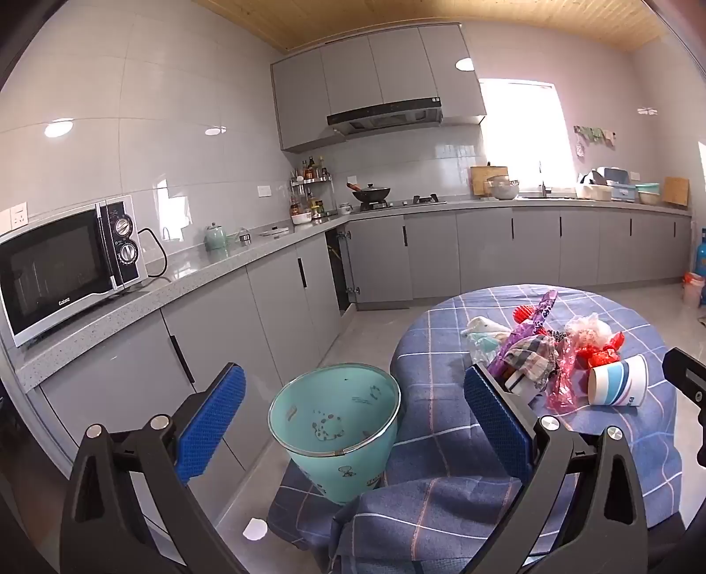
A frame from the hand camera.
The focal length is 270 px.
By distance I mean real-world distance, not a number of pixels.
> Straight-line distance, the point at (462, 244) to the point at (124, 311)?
~1.96 metres
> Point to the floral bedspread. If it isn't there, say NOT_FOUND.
NOT_FOUND
